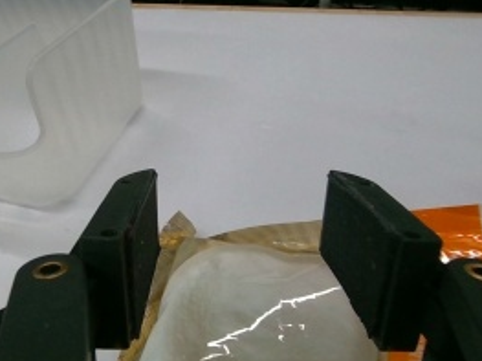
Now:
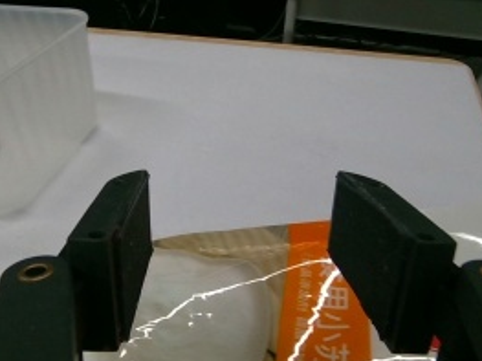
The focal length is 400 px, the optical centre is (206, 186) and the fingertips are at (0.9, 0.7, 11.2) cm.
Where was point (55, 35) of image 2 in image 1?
[96, 6]
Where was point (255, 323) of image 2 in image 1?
[358, 336]
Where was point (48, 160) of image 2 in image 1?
[94, 145]
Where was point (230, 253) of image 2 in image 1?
[311, 248]
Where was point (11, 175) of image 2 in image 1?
[57, 162]
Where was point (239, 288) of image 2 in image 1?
[334, 293]
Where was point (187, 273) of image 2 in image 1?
[268, 274]
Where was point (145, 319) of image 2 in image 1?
[223, 331]
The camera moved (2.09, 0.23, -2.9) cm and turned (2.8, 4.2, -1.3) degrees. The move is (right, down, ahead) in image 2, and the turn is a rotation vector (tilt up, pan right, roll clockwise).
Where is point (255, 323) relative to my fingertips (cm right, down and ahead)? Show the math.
In image 1: (358, 336)
Lens distortion: small
Without the rotation = (358, 336) rotated by (-2.8, -4.2, 1.3) degrees = (324, 358)
Disparity in x = 324 - 255 = 69 px
Pixels from centre = 324 - 206 = 118 px
Depth = (focal length * move right - pixels from centre * move ahead) / disparity = (400 * 2.09 - 118 * (-2.9)) / 69 = (836 - (-342.2)) / 69 = 1178.2 / 69 = 17.1 cm
Right of the camera = (x - centre x) * depth / focal length = (255 - 206) * 17.1 / 400 = 2.1 cm
Down from the camera = (y - centre y) * depth / focal length = (323 - 186) * 17.1 / 400 = 5.9 cm
From the fingertips = (right, down, depth) - fingertips = (2.1, 5.9, 17.1) - (0.9, 0.7, 11.2) = (1.2, 5.2, 5.9) cm
Between the fingers? no
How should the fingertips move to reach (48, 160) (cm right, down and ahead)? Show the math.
In image 1: (94, 145)
Lens distortion: small
Without the rotation = (94, 145) rotated by (-2.8, -4.2, 1.3) degrees = (63, 161)
Disparity in x = 63 - 48 = 15 px
Pixels from centre = 63 - 206 = -143 px
Depth = (focal length * move right - pixels from centre * move ahead) / disparity = (400 * 2.09 - (-143) * (-2.9)) / 15 = (836 - 414.7) / 15 = 421.3 / 15 = 28.1 cm
Right of the camera = (x - centre x) * depth / focal length = (48 - 206) * 28.1 / 400 = -11.1 cm
Down from the camera = (y - centre y) * depth / focal length = (160 - 186) * 28.1 / 400 = -1.8 cm
From the fingertips = (right, down, depth) - fingertips = (-11.1, -1.8, 28.1) - (0.9, 0.7, 11.2) = (-12.0, -2.5, 16.9) cm
Between the fingers? no
